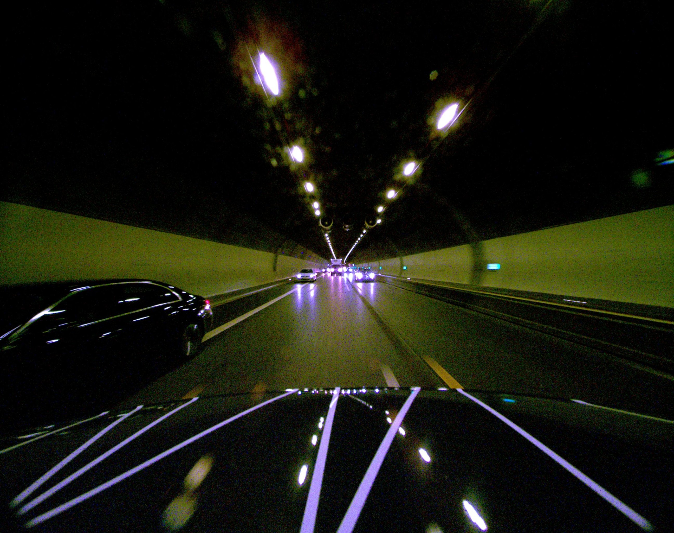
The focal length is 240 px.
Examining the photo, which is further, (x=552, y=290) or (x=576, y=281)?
(x=552, y=290)

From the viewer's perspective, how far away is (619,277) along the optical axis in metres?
8.17

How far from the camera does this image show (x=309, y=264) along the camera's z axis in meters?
56.5

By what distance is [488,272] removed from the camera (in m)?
15.4

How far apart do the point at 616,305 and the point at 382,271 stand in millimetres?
44147

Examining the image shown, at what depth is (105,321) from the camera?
2943 millimetres

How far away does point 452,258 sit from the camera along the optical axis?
2025 centimetres

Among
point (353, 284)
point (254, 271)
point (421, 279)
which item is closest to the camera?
point (254, 271)

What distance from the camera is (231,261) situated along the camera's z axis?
15604 mm

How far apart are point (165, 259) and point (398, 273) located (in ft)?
108

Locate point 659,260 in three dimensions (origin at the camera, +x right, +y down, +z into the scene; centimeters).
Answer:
(973, -25, 716)

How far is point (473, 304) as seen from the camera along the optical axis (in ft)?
25.0

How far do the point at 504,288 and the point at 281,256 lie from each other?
72.4 ft

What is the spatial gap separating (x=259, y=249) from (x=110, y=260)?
13.0 meters

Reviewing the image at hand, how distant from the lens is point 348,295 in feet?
44.2

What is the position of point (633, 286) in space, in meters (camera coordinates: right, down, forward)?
(9.64, 0.57, 7.74)

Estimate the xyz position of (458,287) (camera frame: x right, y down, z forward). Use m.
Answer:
(8.15, 1.28, 16.02)

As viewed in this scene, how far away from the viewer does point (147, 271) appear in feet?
28.8

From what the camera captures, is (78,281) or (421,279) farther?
(421,279)

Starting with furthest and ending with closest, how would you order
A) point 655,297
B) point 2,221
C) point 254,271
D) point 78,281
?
1. point 254,271
2. point 655,297
3. point 78,281
4. point 2,221

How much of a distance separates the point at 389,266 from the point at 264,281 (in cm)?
2975

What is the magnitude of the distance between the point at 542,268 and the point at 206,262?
16.8m
